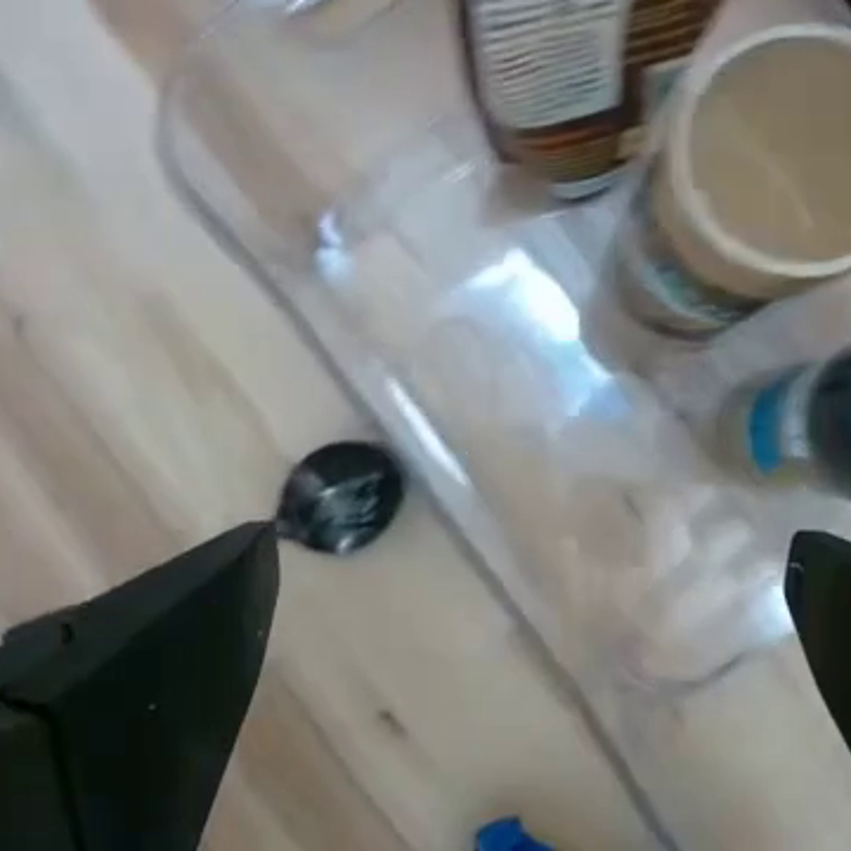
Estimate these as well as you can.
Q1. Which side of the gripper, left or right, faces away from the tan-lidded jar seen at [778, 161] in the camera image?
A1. left

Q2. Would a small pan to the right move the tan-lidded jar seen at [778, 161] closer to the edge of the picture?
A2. no

